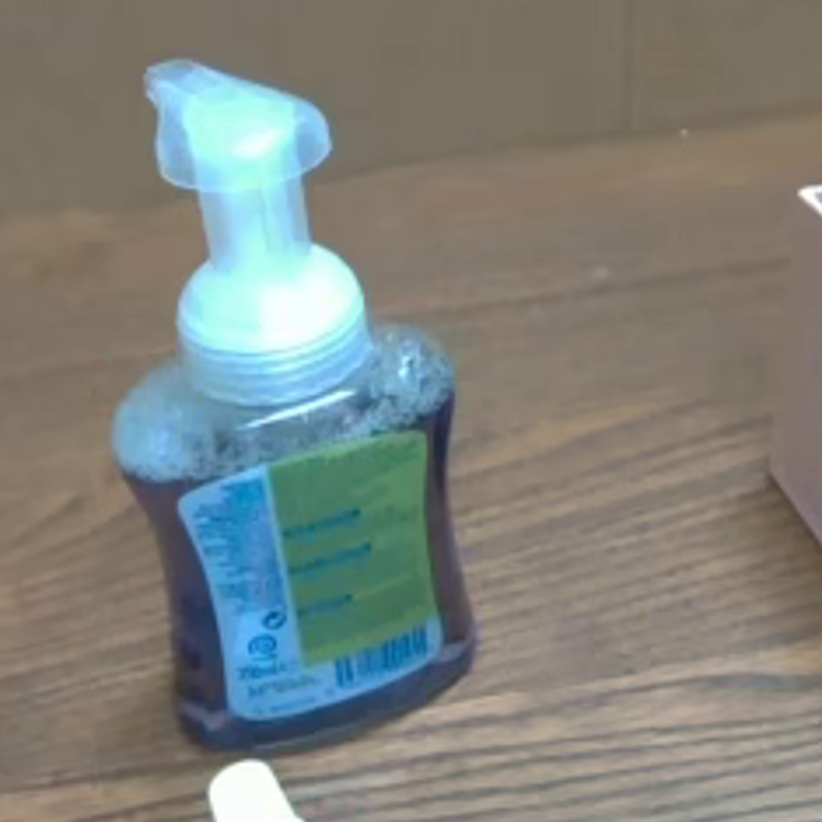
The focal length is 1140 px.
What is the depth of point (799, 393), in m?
0.348
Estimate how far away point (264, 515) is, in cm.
25.6
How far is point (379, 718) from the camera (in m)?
0.303
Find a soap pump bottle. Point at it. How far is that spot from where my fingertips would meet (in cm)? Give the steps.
Where the fingertips would meet: at (420, 717), depth ≈ 9.5 cm
Soap pump bottle: at (281, 431), depth ≈ 25.2 cm
Forward = object depth - fingertip depth = 25.2 - 9.5 = 15.7 cm
Right of the fingertips ≈ -3.2 cm
Down from the fingertips ≈ -0.8 cm
Distance = sqrt(forward^2 + right^2 + down^2) = sqrt(15.7^2 + (-3.2)^2 + (-0.8)^2) = 16.0 cm
